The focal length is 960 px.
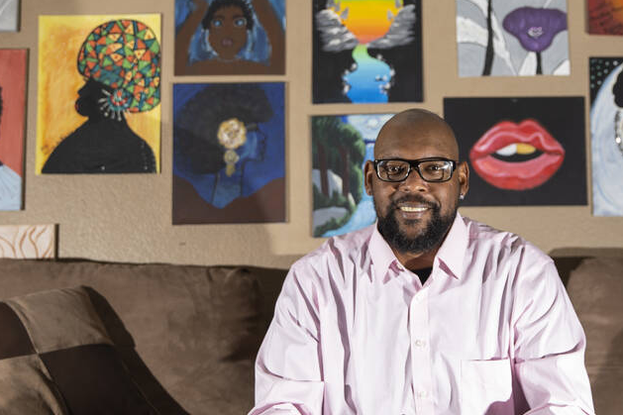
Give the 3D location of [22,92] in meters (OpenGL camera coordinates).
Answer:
(-0.98, 0.39, -3.37)

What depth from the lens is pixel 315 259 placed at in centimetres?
219

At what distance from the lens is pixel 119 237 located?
3.31 meters

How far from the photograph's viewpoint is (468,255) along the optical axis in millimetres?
2155

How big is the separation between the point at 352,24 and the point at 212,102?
1.79 feet

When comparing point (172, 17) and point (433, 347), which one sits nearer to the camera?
point (433, 347)

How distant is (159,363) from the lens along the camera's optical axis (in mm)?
2854

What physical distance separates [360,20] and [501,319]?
1.53m

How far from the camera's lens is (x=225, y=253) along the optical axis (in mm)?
3278

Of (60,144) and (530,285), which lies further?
(60,144)

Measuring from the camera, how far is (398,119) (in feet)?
7.24

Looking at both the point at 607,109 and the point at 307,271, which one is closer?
the point at 307,271

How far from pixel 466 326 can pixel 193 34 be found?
5.58 ft

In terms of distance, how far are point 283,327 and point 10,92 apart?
173 cm

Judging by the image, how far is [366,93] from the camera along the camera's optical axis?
327 centimetres

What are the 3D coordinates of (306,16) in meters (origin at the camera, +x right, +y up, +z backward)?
(-0.02, 0.66, -3.32)

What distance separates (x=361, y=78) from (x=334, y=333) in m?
1.37

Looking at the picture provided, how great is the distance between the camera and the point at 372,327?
212 centimetres

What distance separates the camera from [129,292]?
2.95 metres

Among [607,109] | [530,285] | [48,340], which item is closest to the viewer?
[530,285]

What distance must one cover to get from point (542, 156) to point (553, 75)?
0.94 ft

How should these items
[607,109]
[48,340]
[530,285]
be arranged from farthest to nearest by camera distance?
1. [607,109]
2. [48,340]
3. [530,285]

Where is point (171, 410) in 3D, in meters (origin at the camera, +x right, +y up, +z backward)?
(-0.39, -0.58, -2.79)
